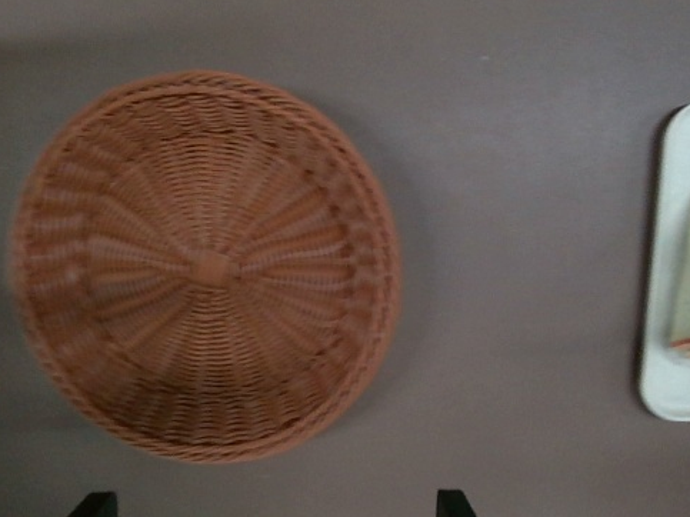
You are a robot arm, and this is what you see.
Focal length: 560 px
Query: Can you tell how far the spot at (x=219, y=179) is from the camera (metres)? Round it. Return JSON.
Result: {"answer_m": 0.44}
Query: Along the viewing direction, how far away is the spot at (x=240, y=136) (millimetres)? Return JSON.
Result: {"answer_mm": 440}
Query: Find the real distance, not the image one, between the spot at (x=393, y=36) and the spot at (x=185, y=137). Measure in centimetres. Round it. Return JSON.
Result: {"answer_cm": 18}
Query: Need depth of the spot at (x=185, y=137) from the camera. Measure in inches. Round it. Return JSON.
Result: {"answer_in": 17}
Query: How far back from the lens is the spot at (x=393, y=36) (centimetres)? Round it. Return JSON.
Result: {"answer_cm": 44}
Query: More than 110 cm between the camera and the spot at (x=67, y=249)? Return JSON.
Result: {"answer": false}
